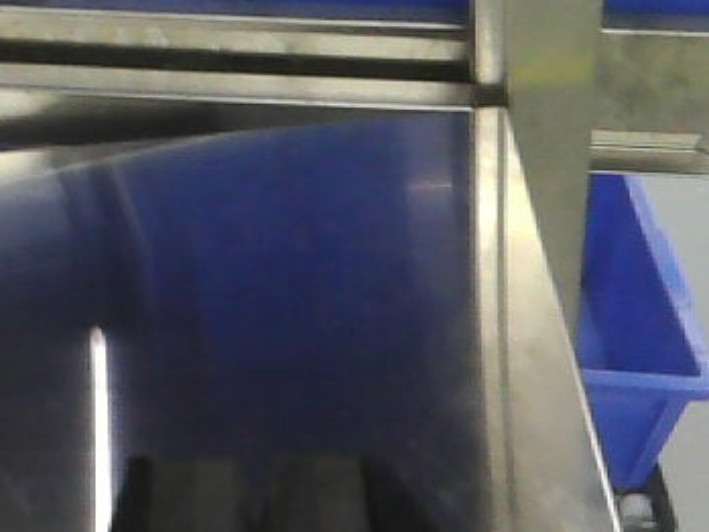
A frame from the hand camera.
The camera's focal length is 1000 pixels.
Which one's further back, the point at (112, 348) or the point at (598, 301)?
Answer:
the point at (598, 301)
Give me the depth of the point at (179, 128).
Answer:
22.3 inches
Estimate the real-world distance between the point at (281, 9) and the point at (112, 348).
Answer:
8.9 inches
